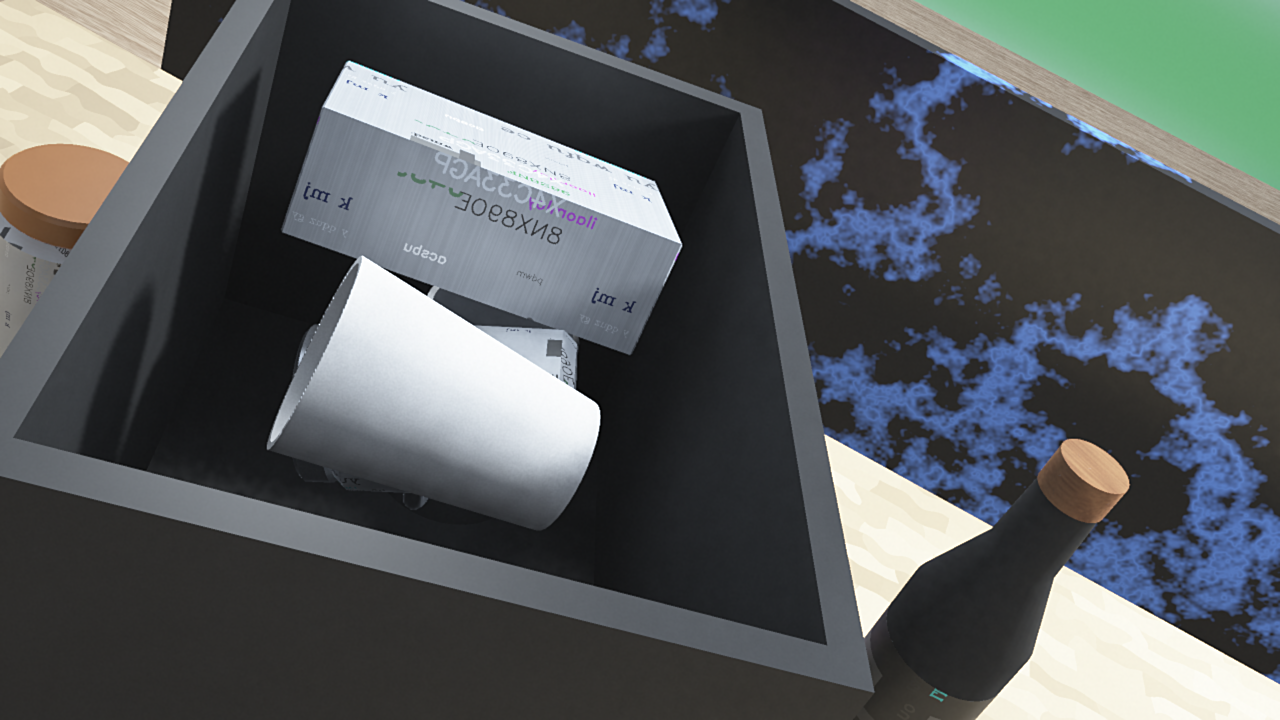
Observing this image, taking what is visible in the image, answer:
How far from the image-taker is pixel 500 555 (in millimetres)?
645

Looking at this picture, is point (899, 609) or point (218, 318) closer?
point (899, 609)

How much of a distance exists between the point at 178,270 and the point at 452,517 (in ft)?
0.671

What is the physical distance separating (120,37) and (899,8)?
302.5 centimetres

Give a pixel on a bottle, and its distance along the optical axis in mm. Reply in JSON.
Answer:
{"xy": [986, 596], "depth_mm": 507}

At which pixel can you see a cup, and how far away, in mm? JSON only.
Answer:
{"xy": [433, 406], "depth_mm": 427}

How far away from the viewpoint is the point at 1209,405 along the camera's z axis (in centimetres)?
95.4

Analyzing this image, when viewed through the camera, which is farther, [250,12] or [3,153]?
[3,153]

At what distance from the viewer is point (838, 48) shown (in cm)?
91.6

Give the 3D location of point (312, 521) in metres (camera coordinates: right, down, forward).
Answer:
(-0.088, 0.043, 0.330)

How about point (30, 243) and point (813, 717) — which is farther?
point (30, 243)

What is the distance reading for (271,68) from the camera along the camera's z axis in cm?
61.3

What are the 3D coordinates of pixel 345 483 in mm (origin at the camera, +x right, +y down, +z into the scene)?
(-124, 52, 519)

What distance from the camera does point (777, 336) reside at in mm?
491

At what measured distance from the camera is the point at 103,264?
14.81 inches

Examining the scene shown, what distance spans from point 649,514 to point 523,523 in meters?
0.137

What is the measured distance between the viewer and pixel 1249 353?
0.924 metres

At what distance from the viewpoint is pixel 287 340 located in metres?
0.710

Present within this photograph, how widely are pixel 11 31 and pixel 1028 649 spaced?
0.767 metres
